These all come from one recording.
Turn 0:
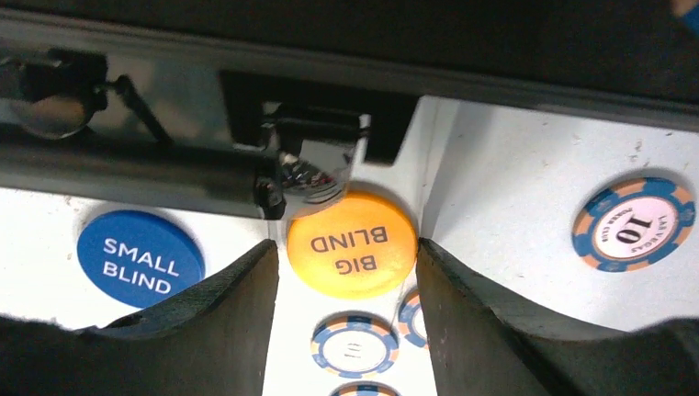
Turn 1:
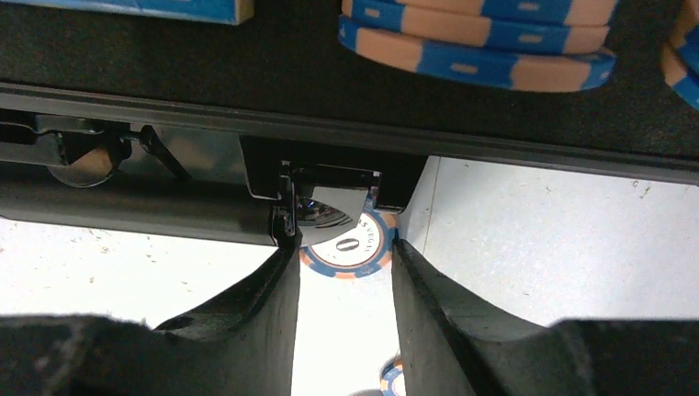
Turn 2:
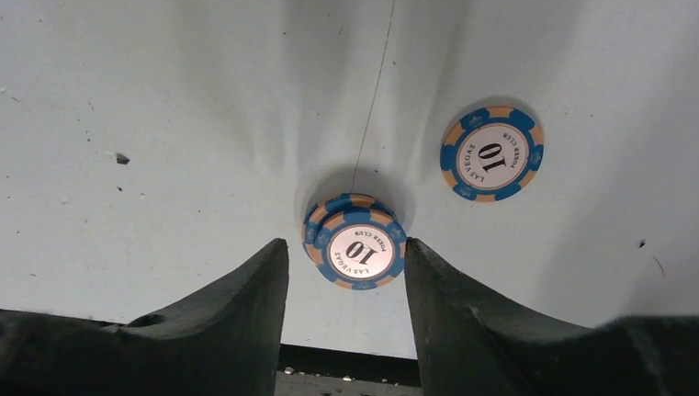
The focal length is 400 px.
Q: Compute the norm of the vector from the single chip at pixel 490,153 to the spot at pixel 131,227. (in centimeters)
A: 15.7 cm
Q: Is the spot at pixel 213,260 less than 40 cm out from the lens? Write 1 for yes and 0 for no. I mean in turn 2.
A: 1
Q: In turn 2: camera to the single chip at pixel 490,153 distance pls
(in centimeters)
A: 15.6 cm
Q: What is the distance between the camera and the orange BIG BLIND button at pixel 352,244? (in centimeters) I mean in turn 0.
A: 14.2 cm
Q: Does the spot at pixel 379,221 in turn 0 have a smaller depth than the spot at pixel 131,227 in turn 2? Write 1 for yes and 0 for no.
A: 1
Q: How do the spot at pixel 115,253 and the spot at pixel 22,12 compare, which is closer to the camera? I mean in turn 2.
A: the spot at pixel 22,12
